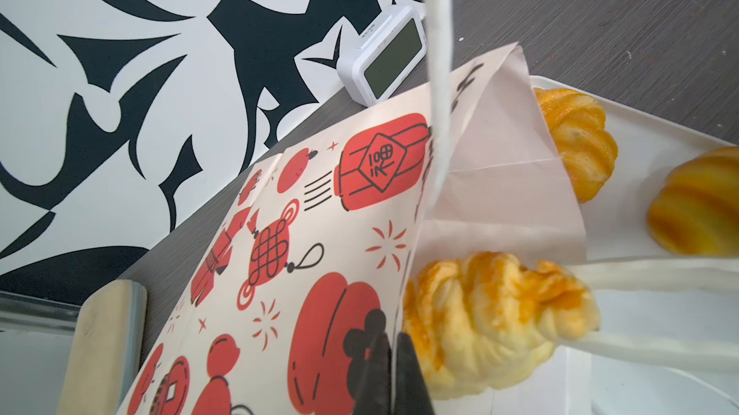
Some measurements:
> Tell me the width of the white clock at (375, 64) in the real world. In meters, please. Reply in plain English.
The width across the white clock at (375, 64) works out to 0.083 meters.
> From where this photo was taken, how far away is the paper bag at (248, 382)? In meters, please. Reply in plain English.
The range from the camera to the paper bag at (248, 382) is 0.135 meters.
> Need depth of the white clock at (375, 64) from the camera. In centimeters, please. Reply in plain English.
The distance from the camera to the white clock at (375, 64) is 38.5 centimeters.
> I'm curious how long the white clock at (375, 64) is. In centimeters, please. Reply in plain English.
The estimated length of the white clock at (375, 64) is 14.2 centimeters.
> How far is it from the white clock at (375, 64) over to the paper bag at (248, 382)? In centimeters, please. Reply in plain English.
A straight line from the white clock at (375, 64) to the paper bag at (248, 382) would be 35.3 centimeters long.
